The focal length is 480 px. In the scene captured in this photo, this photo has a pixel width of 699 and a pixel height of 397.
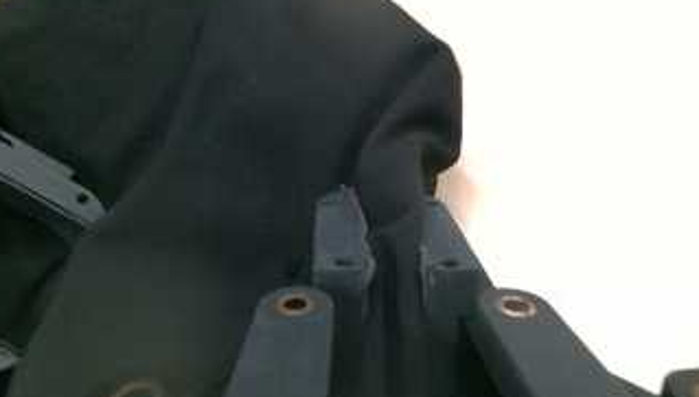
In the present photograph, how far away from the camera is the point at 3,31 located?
145 millimetres

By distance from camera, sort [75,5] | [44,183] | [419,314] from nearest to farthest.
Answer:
[419,314], [44,183], [75,5]

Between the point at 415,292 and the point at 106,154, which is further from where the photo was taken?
the point at 106,154

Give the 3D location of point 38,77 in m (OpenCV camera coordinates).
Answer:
(-0.096, -0.037, 0.143)

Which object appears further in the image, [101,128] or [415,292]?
[101,128]

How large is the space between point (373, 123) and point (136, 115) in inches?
3.02

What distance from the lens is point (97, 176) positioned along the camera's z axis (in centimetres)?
13.9

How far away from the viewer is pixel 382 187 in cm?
11.1

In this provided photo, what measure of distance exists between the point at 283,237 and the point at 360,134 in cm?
3.6

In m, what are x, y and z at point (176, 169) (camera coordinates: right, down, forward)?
(-0.047, -0.008, 0.127)

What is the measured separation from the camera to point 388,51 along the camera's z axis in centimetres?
14.8

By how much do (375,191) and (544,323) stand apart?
0.053 m

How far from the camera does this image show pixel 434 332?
0.266ft

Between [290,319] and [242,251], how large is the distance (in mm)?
55

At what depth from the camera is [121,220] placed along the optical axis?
0.387 feet

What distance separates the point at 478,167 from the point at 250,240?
7.8 cm

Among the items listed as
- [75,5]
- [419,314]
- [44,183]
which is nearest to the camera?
[419,314]

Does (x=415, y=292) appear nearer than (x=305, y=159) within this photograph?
Yes

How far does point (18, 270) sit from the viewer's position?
5.61 inches

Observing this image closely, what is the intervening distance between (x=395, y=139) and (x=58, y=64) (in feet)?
0.363

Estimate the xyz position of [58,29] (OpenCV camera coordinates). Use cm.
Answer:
(-9.7, -5.6, 15.4)

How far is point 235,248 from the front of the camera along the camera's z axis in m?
0.117

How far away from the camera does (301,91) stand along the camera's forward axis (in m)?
0.143
